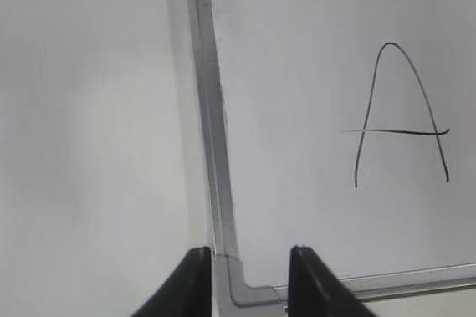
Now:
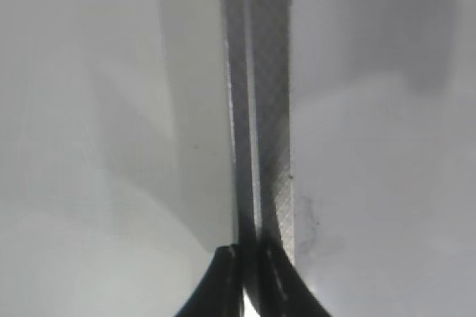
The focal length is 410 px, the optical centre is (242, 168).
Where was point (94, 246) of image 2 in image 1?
[126, 2]
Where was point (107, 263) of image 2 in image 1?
[131, 10]
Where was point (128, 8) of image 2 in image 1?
out of view
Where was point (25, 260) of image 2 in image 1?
[96, 8]
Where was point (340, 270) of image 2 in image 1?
[235, 17]
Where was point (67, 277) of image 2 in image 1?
[113, 17]
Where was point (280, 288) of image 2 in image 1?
on the gripper
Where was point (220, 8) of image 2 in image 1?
out of view
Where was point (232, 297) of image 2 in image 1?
on the gripper
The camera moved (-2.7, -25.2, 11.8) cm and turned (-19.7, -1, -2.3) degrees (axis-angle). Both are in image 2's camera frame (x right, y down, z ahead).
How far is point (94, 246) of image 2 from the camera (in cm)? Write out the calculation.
Same point in image 1: (126, 2)
Lens distortion: small
Without the rotation = (126, 2) rotated by (19.7, 1, 2.3) degrees = (118, -202)
Disparity in y = -202 - 246 = -448 px
Pixels from centre = -202 - 168 = -370 px
Depth = (focal length * move down - pixels from centre * move ahead) / disparity = (410 * (-25.2) - (-370) * 11.8) / (-448) = (-10332 - (-4366)) / (-448) = -5966 / (-448) = 13.3 cm
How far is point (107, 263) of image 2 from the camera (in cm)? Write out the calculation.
Same point in image 1: (131, 10)
Lens distortion: small
Without the rotation = (131, 10) rotated by (19.7, 1, 2.3) degrees = (125, -190)
Disparity in y = -190 - 263 = -453 px
Pixels from centre = -190 - 168 = -358 px
Depth = (focal length * move down - pixels from centre * move ahead) / disparity = (410 * (-25.2) - (-358) * 11.8) / (-453) = (-10332 - (-4224.4)) / (-453) = -6107.6 / (-453) = 13.5 cm
